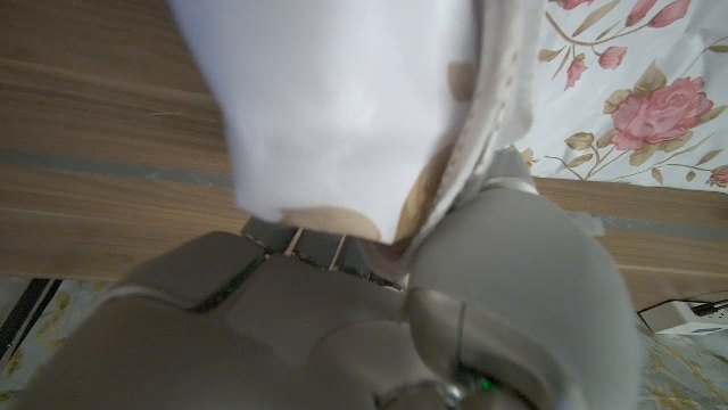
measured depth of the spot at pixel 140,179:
11 inches.
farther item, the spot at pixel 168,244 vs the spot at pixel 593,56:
The spot at pixel 168,244.
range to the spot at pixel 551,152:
9 inches.
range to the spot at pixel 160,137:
9 inches.
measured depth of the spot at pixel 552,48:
6 inches.
